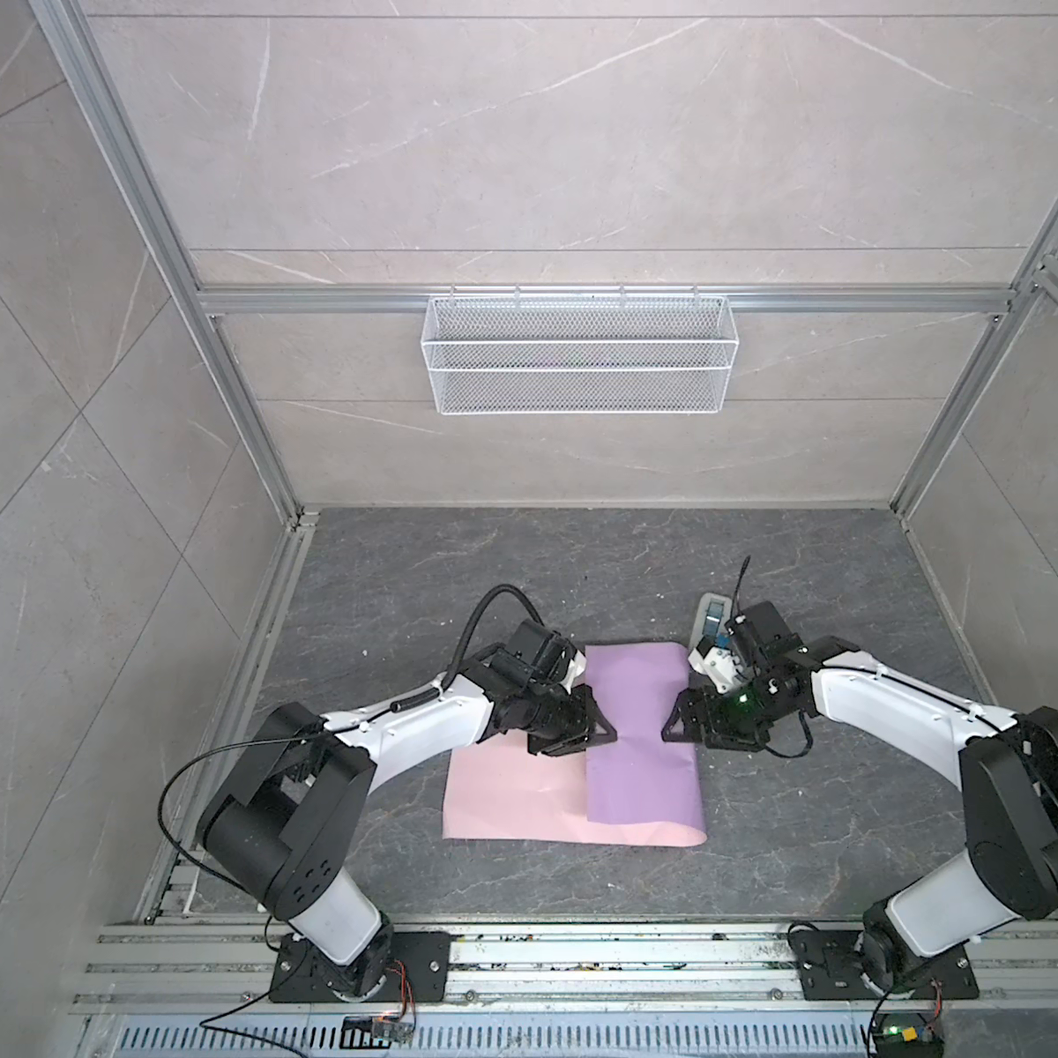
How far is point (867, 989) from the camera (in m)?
0.733
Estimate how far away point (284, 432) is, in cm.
113.9
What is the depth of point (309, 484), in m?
1.219
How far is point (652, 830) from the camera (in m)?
0.849
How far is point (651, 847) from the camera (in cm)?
83.7
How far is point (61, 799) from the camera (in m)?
0.719
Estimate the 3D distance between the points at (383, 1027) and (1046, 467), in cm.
112.3
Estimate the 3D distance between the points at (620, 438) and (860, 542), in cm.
48.6
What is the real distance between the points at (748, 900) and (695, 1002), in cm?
13.1
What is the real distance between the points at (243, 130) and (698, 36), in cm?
54.5
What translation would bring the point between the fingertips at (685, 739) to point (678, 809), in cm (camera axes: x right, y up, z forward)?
-2.3, -6.7, -7.7
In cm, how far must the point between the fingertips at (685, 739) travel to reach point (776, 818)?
15.8
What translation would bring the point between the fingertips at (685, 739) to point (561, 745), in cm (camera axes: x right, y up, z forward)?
-16.8, 1.7, -9.0
